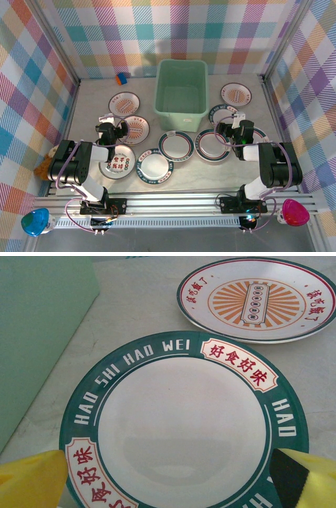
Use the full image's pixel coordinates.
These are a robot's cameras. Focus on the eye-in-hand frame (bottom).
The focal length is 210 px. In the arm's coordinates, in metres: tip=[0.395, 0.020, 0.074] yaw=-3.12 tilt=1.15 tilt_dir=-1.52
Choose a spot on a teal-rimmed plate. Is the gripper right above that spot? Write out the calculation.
Teal-rimmed plate: at (183, 424)
Spot straight below the gripper: (176, 491)
Gap right in the picture ≈ 0.008 m
Gap up in the picture ≈ 0.050 m
Picture right, in the arm's axes = (cos(yaw), sin(yaw)) = (cos(-3.12), sin(-3.12)) = (-1.000, -0.022)
Picture up, in the arm's axes = (-sin(yaw), cos(yaw)) = (0.022, -1.000)
Move = gap right × picture right + gap up × picture up = 0.008 × (-1.000, -0.022) + 0.050 × (0.022, -1.000) = (-0.007, -0.050) m
Goal = tip + move = (0.395, 0.020) + (-0.007, -0.050) = (0.388, -0.030) m
Distance to move = √((-0.007)² + (-0.050)²) = 0.050 m
Lined up (within 0.02 m)? 0.050 ≥ 0.02, so no
